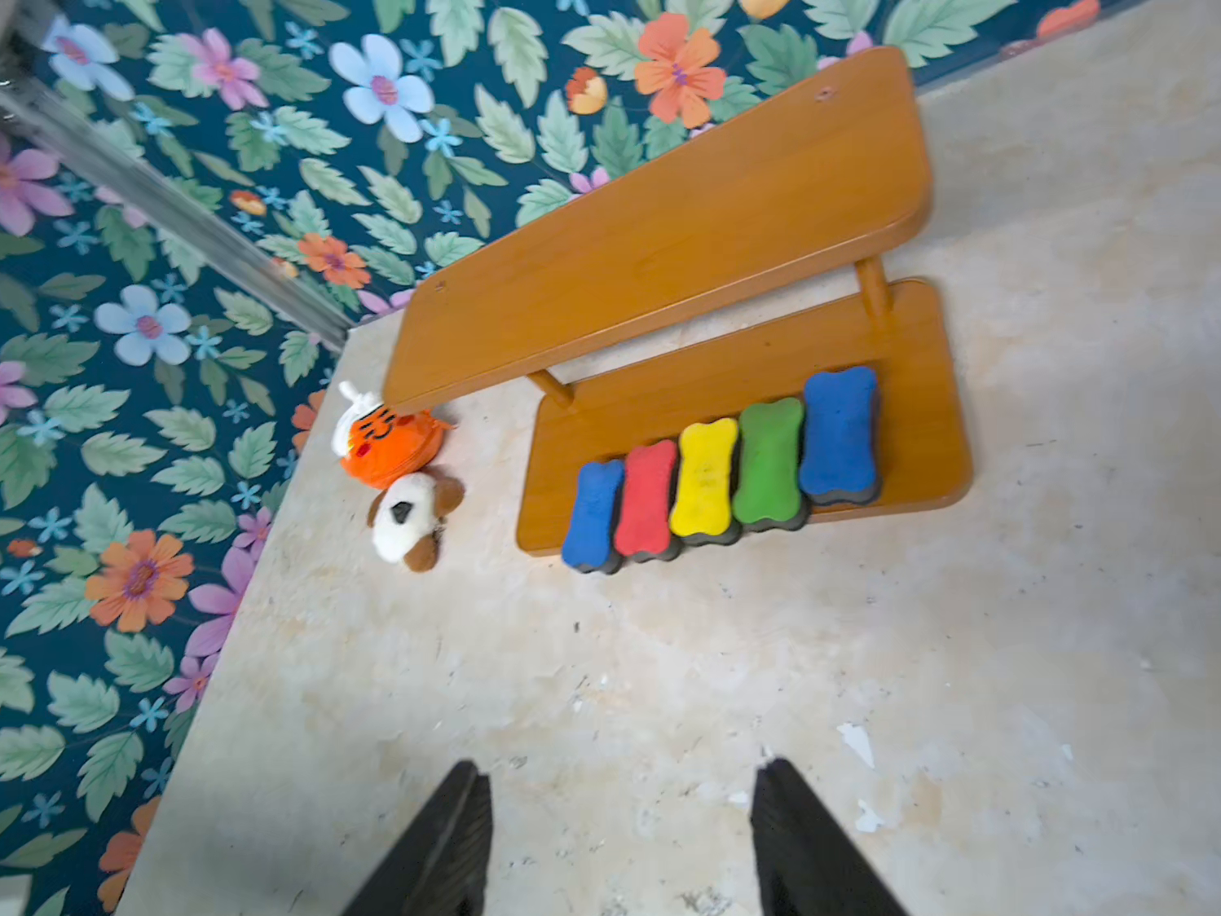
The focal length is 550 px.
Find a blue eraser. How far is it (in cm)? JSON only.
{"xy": [837, 477], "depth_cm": 27.7}
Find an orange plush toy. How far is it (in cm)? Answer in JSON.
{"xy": [386, 442], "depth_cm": 49.3}
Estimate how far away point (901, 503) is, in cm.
27.7
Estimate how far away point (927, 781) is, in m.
0.234
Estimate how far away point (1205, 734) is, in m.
0.197
